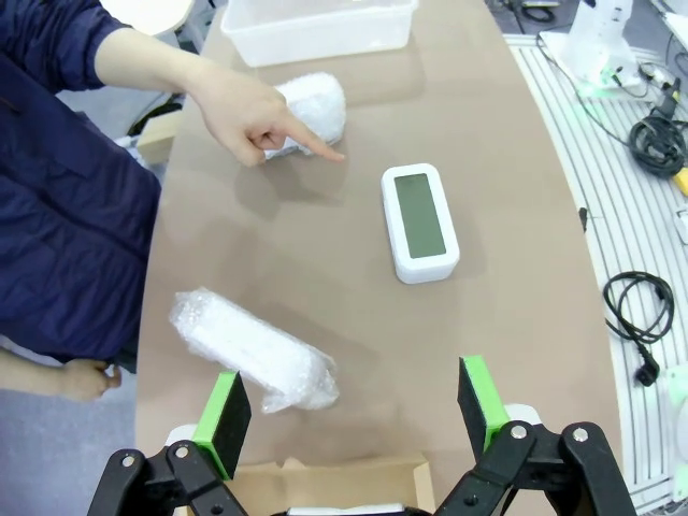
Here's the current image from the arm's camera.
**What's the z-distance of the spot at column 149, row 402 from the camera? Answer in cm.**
43

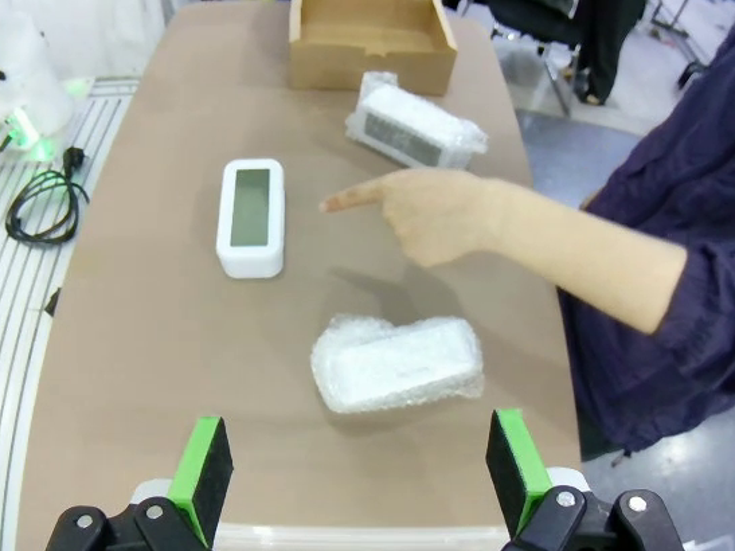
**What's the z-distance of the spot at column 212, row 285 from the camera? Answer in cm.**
53

